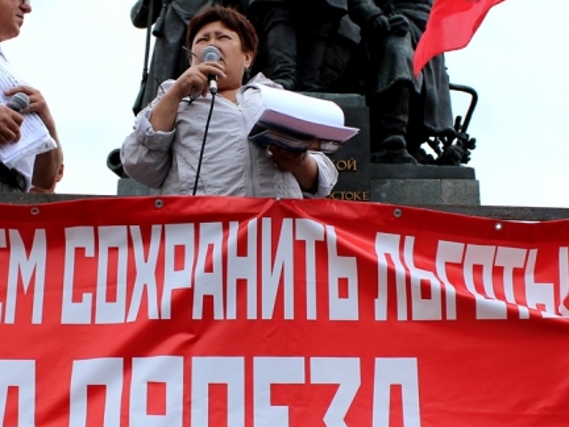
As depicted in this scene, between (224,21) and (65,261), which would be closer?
(65,261)

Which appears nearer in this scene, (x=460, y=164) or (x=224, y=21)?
(x=224, y=21)

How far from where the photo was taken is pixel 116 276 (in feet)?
10.2

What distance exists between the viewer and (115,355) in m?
2.99

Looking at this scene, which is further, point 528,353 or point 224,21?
point 224,21

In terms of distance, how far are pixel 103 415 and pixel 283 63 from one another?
20.2ft

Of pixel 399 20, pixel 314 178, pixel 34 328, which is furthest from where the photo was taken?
pixel 399 20

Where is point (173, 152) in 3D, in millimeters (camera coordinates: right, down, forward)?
(-383, -211, 3743)

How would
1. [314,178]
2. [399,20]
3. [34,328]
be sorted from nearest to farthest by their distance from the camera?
1. [34,328]
2. [314,178]
3. [399,20]

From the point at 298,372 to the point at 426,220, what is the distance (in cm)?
62

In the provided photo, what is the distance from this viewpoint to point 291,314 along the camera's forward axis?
3094 mm

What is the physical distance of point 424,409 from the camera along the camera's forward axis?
3.02 m

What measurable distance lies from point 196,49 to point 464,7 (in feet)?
4.45

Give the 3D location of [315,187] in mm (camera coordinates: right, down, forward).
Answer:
(104, -87, 3734)

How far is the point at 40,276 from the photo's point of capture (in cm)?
310

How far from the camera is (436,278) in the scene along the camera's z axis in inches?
126

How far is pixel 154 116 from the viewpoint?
3.64m

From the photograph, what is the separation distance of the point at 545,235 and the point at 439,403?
2.07 feet

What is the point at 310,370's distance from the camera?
3.03 meters

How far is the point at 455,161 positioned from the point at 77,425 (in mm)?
7066

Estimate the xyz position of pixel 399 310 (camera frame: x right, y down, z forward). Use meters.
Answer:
(0.33, 0.28, 3.14)

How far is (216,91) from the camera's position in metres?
3.83

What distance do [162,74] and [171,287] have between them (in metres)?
6.53
